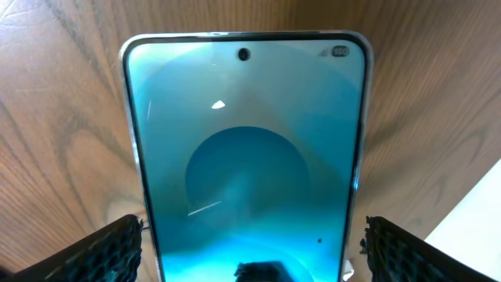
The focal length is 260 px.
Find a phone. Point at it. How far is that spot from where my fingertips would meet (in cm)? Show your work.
Where the fingertips would meet: at (250, 231), depth ≈ 9.5 cm
Phone: at (247, 100), depth ≈ 7.1 cm
Forward = object depth − fingertip depth = 7.1 − 9.5 = -2.4 cm
Right of the fingertips ≈ 0.0 cm
Down from the fingertips ≈ -4.5 cm
Distance = √(forward² + right² + down²) = √((-2.4)² + 0.0² + (-4.5)²) = 5.1 cm
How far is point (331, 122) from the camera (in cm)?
7.3
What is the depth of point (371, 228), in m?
0.093
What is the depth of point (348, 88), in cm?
7.0
